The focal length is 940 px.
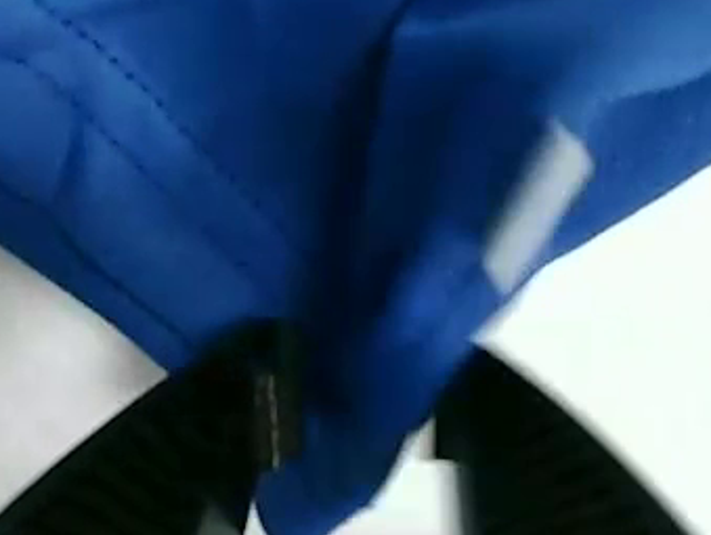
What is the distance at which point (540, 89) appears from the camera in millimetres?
126

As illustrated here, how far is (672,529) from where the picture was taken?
94mm

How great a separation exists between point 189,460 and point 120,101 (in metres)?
0.053

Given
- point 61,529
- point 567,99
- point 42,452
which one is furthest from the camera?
point 42,452

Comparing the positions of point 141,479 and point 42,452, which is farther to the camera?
point 42,452

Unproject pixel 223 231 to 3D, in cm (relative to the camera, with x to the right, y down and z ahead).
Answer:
(-1.9, -0.5, 13.9)

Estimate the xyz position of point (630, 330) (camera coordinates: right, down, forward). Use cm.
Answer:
(4.8, 1.1, 16.5)

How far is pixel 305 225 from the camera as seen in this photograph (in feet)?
0.461

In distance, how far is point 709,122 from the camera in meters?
0.137

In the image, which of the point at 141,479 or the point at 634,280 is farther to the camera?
the point at 634,280

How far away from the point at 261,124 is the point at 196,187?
13mm

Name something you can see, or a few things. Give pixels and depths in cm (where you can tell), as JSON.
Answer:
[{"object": "blue shirt", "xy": [374, 28], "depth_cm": 12.9}, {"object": "small white label", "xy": [540, 206]}]

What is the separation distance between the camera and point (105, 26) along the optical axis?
0.414 ft

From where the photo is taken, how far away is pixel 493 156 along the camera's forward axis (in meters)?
0.128

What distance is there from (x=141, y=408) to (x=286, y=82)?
4.9 cm

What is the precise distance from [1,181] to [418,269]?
0.059 meters

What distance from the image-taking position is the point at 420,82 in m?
0.128

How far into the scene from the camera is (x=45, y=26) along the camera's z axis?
125mm
